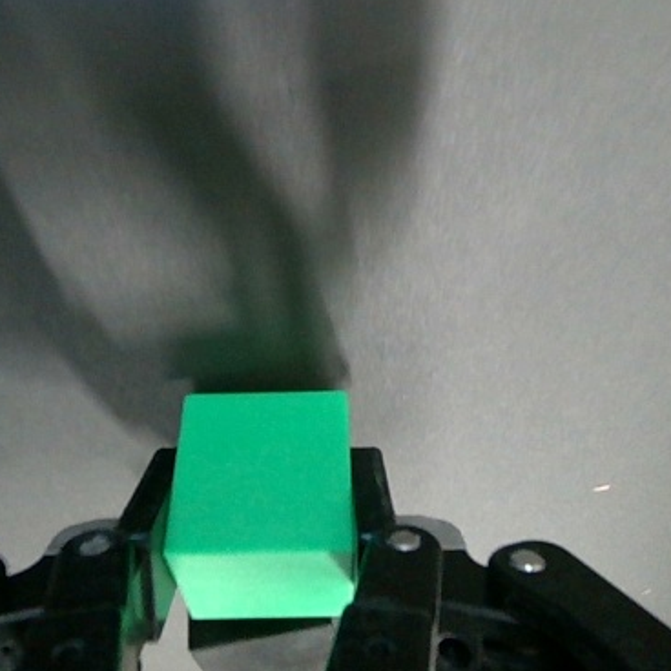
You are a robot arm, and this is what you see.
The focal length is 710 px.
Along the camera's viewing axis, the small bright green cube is 12.6 cm out.
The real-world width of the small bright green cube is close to 3.3 cm.
